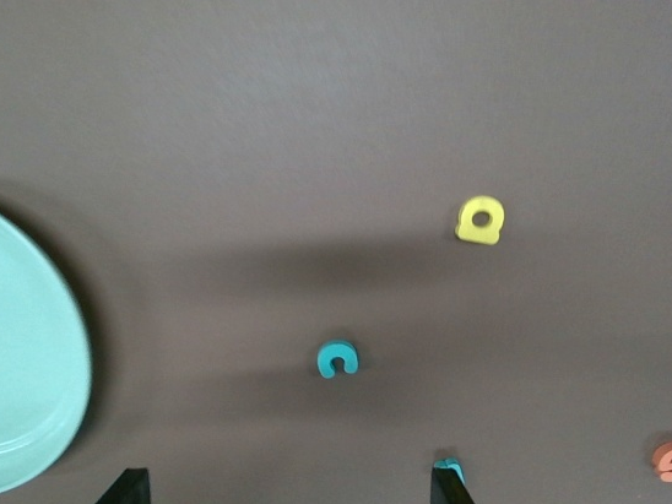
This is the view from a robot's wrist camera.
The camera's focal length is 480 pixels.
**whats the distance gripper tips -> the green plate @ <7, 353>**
Something like 8.8 inches.

